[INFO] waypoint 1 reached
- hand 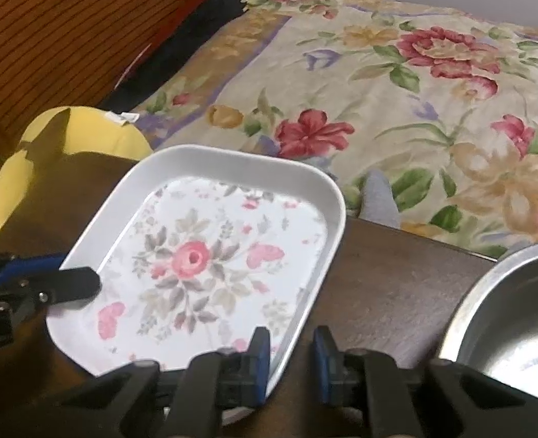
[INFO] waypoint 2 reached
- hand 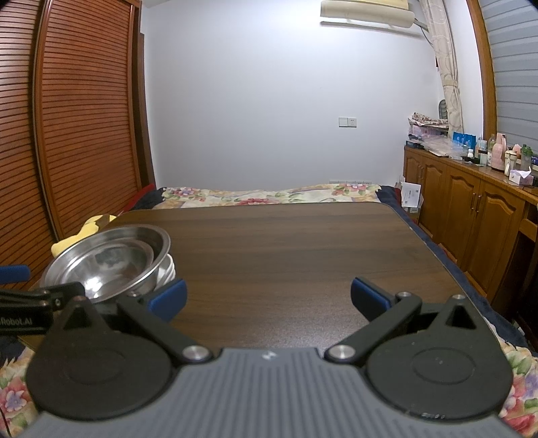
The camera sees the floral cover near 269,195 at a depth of 153 cm.
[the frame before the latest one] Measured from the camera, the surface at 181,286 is 20 cm away.
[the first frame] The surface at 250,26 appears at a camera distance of 93 cm.
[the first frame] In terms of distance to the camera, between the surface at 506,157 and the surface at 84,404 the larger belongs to the surface at 506,157.
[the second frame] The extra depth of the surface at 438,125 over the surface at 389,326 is 161 cm.
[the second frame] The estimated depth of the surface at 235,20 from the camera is 173 cm.
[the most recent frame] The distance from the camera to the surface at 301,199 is 143 cm.
